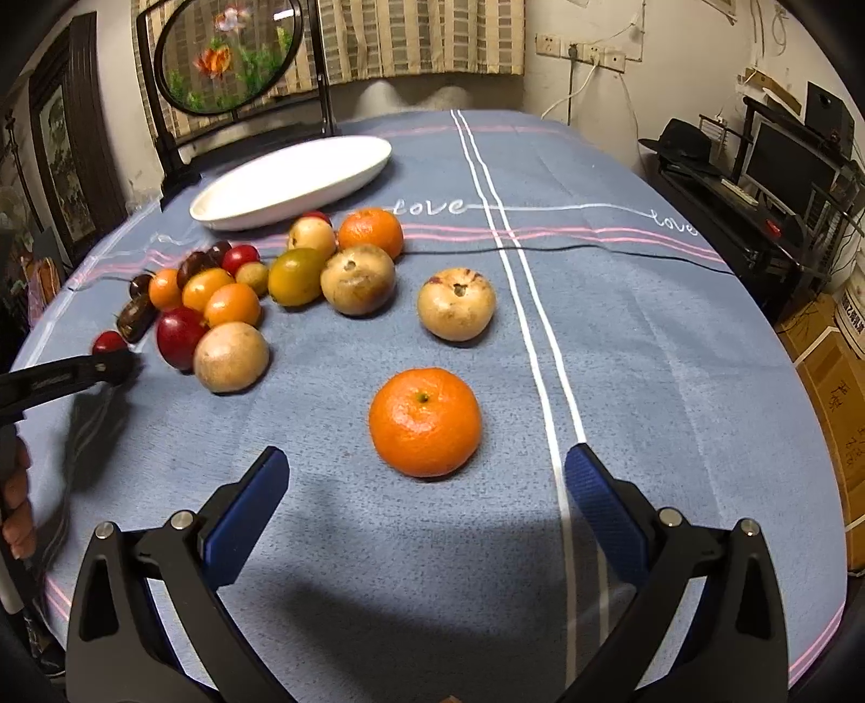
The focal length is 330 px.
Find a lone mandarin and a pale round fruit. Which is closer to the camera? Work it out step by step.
Lone mandarin: at (425, 422), depth ≈ 11.3 cm
Pale round fruit: at (457, 302), depth ≈ 16.2 cm
Comparison: 11.3 < 16.2
Closer: lone mandarin
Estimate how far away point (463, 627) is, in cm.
8.8
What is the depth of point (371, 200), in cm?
29.8
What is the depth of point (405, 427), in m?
0.114
